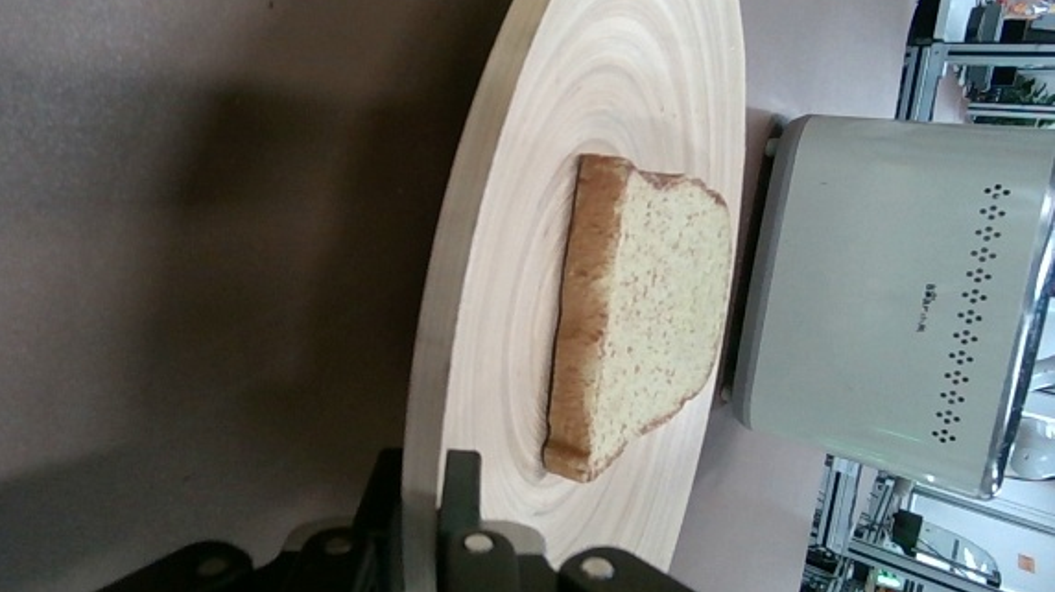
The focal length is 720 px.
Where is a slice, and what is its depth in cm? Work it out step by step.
Pixel: (651, 240)
Edge pixels: (623, 449), (660, 173)
Size in pixels = √((660 − 623)² + (449 − 173)²) = 278 px
Real size ≈ 10.7 cm
Depth = focal length × real size ÷ size in pixels = 720 × 10.7 ÷ 278 = 27.7 cm
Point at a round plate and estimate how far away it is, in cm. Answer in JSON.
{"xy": [618, 52], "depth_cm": 24.9}
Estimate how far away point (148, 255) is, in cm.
15.2
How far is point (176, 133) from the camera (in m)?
0.152
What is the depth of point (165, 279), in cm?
15.6
